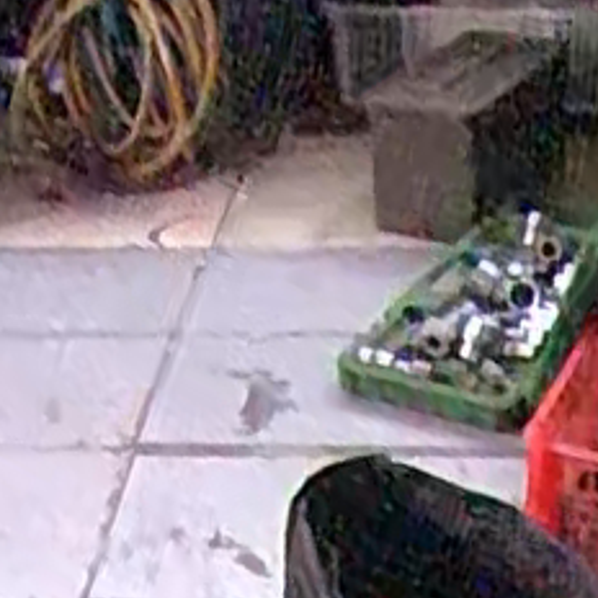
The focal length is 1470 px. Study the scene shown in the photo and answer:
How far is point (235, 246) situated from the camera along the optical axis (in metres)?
1.873

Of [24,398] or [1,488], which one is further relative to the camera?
[24,398]

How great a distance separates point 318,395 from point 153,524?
24.1 cm

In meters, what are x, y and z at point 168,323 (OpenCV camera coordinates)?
(-0.143, 0.027, 1.641)

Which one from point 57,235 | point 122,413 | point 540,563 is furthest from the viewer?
point 57,235

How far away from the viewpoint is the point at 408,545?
3.392ft

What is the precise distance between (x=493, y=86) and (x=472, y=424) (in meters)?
0.604

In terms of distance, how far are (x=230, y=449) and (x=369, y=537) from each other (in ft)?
1.436

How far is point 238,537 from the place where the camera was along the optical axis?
1.318 m

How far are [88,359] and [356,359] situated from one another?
1.041ft

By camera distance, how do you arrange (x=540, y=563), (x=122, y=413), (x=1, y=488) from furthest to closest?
1. (x=122, y=413)
2. (x=1, y=488)
3. (x=540, y=563)

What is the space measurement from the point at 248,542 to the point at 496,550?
0.337 m

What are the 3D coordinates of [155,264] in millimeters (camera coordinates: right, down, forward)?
(-167, -41, 1754)

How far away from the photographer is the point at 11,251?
179.8 cm

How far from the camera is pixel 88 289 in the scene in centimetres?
173.6

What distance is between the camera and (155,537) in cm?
134.7

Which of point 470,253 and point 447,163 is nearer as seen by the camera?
point 470,253

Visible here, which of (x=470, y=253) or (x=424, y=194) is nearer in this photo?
(x=470, y=253)

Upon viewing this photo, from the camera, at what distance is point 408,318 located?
158.7 centimetres

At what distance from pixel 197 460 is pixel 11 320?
0.385m

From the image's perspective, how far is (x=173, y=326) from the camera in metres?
1.635

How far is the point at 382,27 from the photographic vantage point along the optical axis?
1937 millimetres

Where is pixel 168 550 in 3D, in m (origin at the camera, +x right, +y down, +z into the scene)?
(-0.116, 0.226, 1.330)
